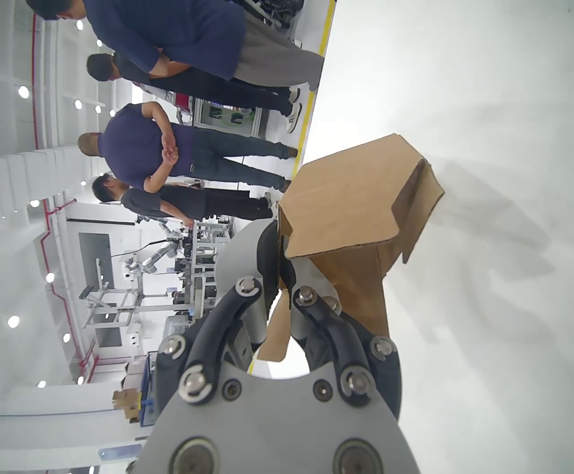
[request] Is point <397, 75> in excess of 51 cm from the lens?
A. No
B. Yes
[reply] A.
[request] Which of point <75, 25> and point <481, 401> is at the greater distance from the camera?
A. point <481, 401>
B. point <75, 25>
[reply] B.
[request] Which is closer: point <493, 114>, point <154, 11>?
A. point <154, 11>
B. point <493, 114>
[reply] B.
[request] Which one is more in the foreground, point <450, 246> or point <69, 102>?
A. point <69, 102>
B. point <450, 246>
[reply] B.
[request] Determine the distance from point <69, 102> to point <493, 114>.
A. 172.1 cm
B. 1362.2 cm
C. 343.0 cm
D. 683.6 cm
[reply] D.
